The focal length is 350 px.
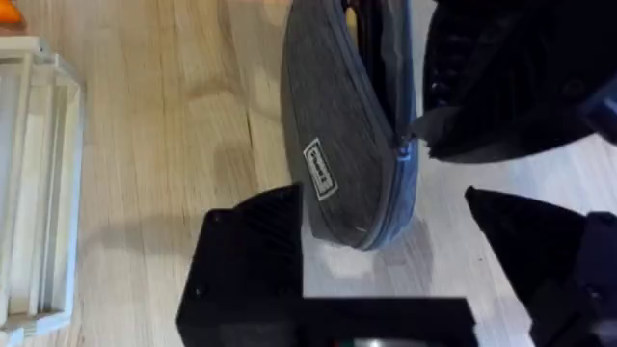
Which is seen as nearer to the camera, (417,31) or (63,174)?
(63,174)

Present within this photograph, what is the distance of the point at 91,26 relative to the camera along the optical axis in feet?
0.970

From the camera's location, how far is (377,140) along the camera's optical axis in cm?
18.3

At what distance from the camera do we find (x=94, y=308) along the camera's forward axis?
25.3 centimetres

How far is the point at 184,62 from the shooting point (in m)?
0.301

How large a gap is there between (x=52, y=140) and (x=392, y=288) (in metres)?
0.283

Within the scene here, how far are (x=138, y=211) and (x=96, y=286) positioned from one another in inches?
2.37

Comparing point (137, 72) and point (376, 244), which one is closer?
point (376, 244)

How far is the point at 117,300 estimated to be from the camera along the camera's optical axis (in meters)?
0.256

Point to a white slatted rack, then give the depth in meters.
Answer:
[39, 193], 0.242 meters

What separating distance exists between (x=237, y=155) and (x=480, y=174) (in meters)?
0.220

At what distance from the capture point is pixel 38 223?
0.787 ft

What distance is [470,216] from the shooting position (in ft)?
1.025

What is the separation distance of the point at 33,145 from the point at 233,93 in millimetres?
148

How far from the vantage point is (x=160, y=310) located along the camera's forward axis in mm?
259

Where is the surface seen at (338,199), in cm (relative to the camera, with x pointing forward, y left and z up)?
(22.1, -2.1, -1.4)

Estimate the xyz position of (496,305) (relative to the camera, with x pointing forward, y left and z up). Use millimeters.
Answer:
(299, -163, -109)
